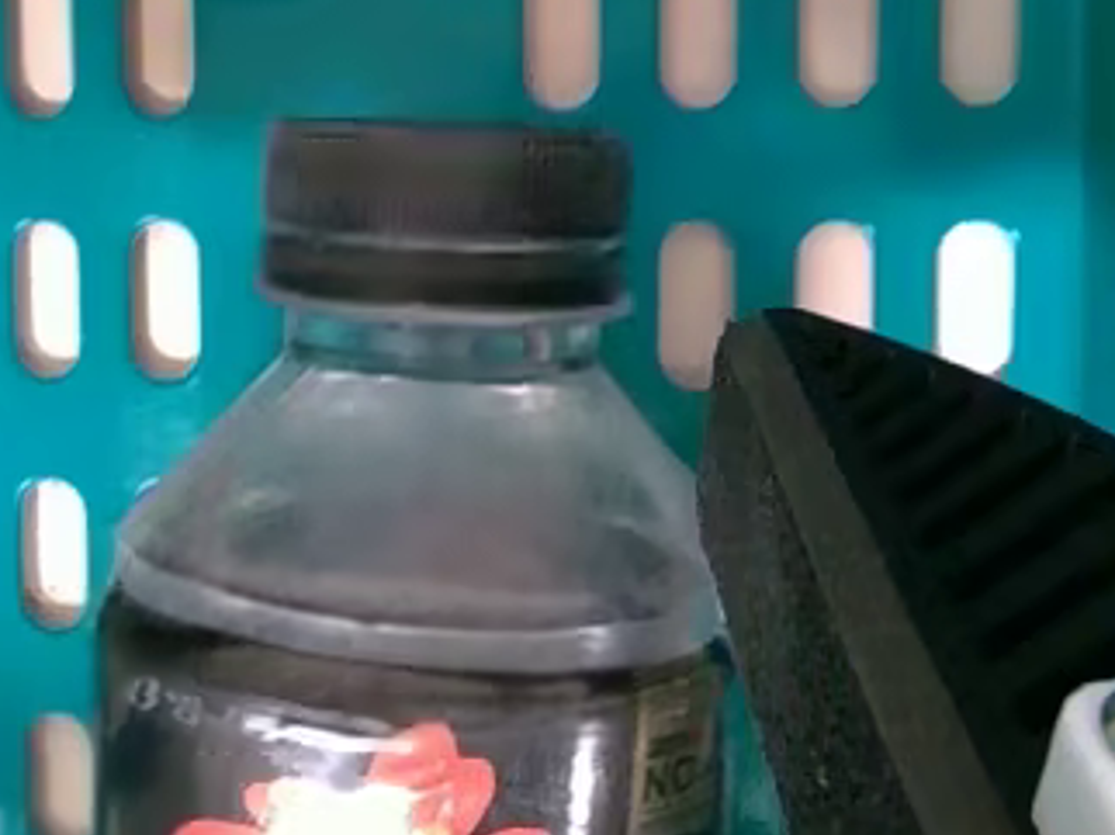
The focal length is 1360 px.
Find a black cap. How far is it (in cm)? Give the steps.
Position in the image: (386, 216)
Endpoints: (264, 211), (624, 223)
Size in the image = sqrt((624 - 264)^2 + (223 - 211)^2) = 360 px
True size: about 3.8 cm
Distance from the camera = focal length * true size / size in the image = 1360 * 3.8 / 360 = 14.4 cm
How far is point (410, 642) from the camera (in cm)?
11.8
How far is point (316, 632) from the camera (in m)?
0.119
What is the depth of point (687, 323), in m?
0.181
